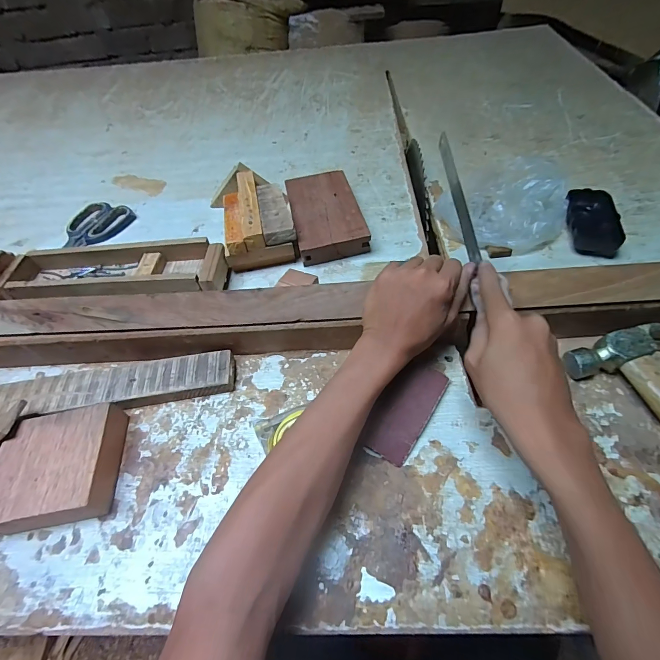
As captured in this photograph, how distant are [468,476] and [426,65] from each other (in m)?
0.938

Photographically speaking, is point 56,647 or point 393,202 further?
point 56,647

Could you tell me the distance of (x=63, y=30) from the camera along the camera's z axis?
1540 millimetres

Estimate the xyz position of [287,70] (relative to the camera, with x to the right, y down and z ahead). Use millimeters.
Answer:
(-106, -647, 889)

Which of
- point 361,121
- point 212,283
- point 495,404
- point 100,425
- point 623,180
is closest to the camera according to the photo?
point 495,404

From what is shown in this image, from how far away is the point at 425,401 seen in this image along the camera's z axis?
13.19 inches

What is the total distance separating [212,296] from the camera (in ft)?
1.159

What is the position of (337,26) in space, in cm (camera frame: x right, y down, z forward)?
(2.9, -110.5, 129.6)

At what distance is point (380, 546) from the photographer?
0.278m

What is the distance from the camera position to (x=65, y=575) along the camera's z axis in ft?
0.929

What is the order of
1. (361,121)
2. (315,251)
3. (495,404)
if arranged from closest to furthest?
(495,404) < (315,251) < (361,121)

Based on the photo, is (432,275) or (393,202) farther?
(393,202)

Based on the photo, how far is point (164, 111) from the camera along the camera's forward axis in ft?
2.600

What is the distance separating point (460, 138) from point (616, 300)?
0.435m

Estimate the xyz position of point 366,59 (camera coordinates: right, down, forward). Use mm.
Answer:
(90, -675, 889)

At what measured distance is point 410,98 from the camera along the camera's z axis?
737 mm

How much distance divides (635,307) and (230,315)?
391mm

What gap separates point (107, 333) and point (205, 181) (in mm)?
358

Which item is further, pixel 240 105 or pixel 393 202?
pixel 240 105

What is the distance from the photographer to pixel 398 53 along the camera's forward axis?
35.57 inches

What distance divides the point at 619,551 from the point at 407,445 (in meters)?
0.150

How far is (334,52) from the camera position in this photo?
0.931 metres

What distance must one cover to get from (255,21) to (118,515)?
161.1cm
